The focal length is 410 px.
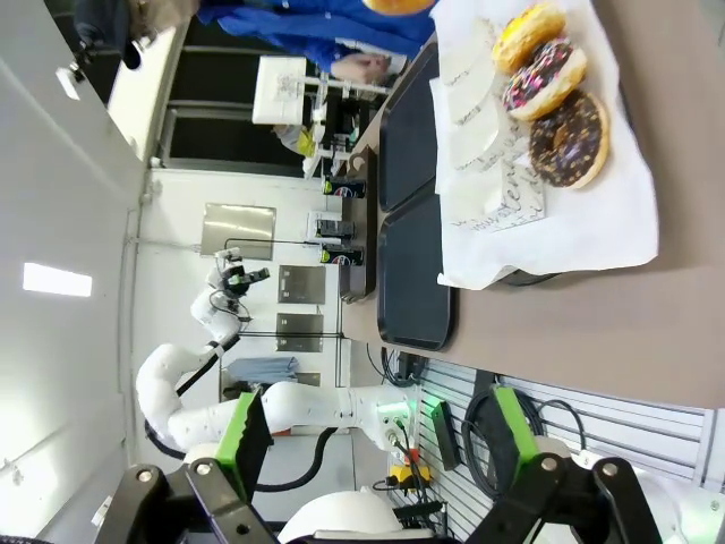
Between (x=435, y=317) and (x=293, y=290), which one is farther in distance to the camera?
(x=293, y=290)

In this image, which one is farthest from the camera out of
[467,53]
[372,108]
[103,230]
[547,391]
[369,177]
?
[372,108]

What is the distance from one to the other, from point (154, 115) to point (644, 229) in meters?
3.729

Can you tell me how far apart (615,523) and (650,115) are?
0.316 m

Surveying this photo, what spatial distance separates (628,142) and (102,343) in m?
3.096

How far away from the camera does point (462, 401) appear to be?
0.831 m

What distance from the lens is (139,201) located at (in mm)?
3038

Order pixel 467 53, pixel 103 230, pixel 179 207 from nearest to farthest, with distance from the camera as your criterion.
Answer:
pixel 467 53 < pixel 103 230 < pixel 179 207

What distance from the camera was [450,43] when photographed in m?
0.511

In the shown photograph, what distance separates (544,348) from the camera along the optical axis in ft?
1.278

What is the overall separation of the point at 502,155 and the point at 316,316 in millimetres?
3116

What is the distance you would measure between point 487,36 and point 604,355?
0.374 meters

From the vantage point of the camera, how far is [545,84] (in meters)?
0.295

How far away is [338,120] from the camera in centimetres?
281.6

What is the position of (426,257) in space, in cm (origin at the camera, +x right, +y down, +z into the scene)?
(10.5, -3.7, 67.9)

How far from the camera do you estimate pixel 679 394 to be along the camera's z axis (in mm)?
230

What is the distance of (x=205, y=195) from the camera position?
3338 millimetres

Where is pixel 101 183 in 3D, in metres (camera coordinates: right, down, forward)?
(-1.822, -0.675, 2.397)

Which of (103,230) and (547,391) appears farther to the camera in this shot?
(103,230)

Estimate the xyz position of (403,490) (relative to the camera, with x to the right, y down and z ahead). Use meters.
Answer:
(0.110, 0.570, 1.013)

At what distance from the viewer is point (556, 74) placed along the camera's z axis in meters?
0.288

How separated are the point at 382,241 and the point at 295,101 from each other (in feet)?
6.343
